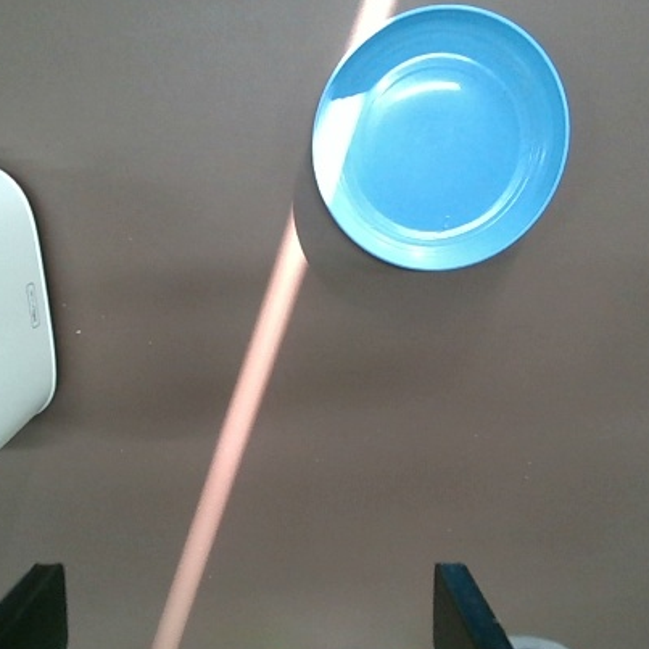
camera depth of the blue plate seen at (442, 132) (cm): 49.8
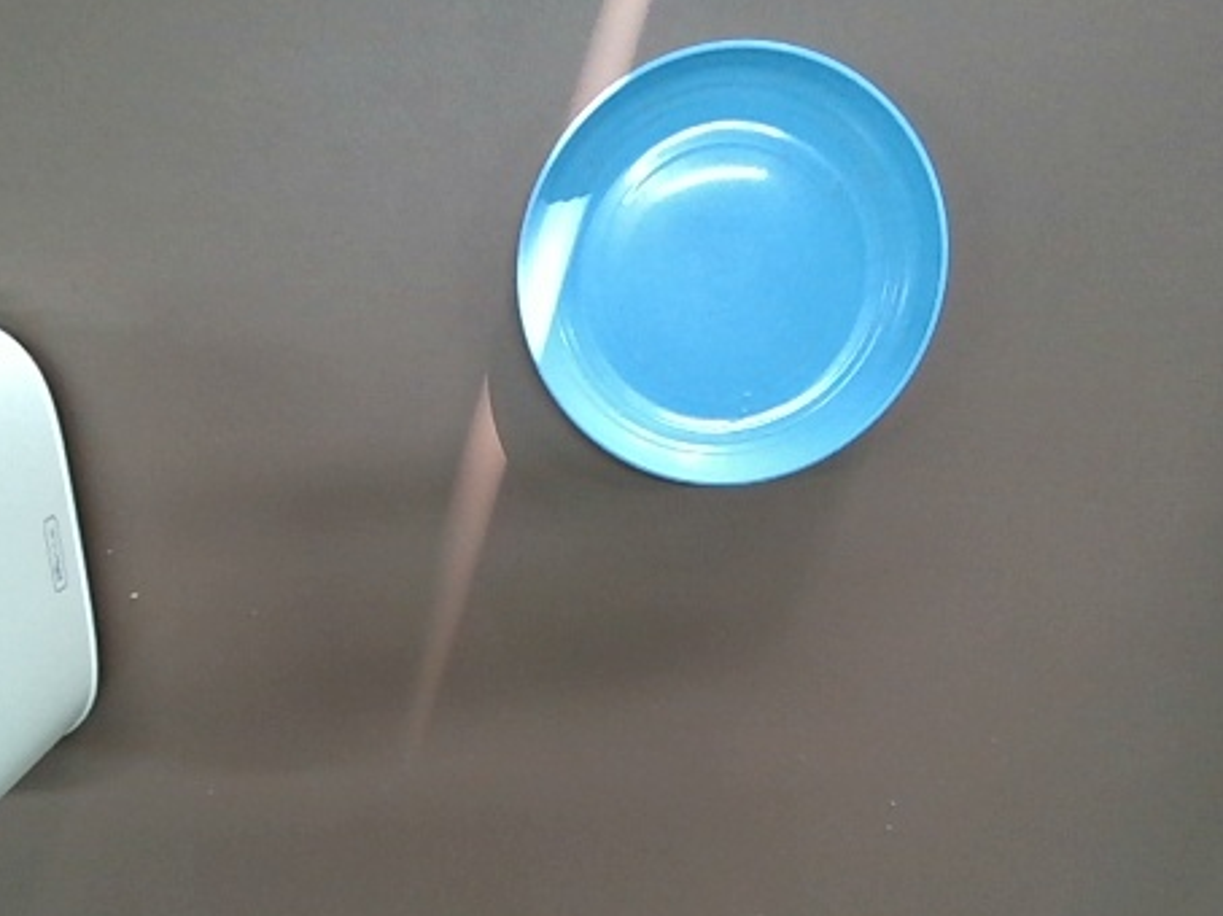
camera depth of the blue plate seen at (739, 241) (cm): 49.5
